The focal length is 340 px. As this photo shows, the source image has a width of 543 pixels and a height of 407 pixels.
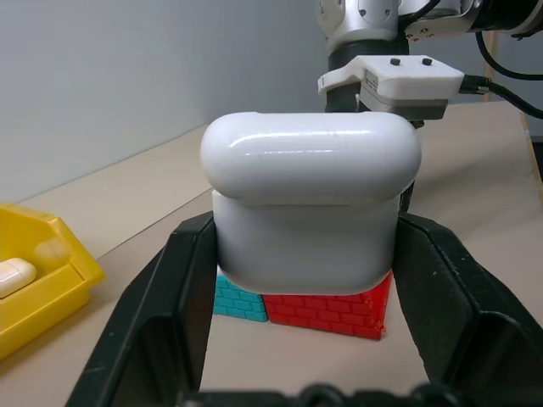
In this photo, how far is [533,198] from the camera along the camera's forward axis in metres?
0.286

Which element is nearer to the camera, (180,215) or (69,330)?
(69,330)

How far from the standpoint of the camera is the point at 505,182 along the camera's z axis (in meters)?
0.324

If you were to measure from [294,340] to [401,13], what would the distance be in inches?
10.07

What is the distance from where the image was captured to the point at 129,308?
2.48 inches

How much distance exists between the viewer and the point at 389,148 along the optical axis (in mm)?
72

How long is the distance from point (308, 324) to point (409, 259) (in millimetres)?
135

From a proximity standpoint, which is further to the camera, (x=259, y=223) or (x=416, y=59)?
(x=416, y=59)

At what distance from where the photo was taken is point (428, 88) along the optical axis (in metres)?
0.173

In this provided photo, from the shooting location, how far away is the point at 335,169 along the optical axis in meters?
0.073

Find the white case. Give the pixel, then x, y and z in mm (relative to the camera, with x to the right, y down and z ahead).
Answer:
(310, 208), at (10, 1, 84)

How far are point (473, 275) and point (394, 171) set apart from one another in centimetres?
2.6

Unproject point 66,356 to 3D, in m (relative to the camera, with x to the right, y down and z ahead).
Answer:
(-0.135, 0.102, 0.219)

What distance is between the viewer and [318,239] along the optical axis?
0.284 feet

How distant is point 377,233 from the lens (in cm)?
8.5

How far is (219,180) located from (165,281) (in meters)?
0.025

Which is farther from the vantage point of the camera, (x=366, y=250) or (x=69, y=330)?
(x=69, y=330)

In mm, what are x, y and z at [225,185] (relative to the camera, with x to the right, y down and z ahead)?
(-10, -4, 77)
